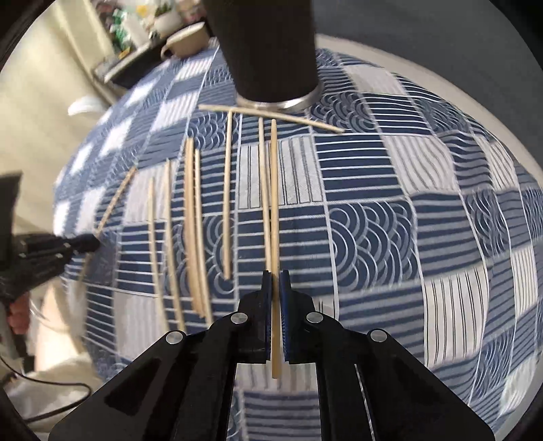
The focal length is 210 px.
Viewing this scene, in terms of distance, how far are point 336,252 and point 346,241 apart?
1.2 centimetres

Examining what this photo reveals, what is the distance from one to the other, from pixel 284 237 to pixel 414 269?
110 mm

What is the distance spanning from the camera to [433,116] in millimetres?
177

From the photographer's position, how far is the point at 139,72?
1.185ft

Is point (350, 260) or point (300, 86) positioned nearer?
point (350, 260)

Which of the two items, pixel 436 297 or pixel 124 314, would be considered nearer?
pixel 436 297

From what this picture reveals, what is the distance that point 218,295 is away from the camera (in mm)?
159

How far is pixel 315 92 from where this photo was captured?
0.200 meters

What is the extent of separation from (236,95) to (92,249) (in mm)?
270

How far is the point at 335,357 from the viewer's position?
0.057m

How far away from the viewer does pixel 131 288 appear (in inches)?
6.93

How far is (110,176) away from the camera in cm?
24.7

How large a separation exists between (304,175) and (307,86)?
108mm

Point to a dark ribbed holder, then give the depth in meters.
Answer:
[268, 51], 0.144 meters

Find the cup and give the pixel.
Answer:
[185, 42]

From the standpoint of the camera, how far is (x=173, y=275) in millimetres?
172

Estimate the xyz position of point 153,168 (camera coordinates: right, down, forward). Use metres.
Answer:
(-0.147, -0.072, 0.226)

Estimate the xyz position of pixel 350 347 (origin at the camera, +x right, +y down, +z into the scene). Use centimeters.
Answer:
(2.9, 4.5, 6.4)

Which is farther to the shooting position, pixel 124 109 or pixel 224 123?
pixel 124 109
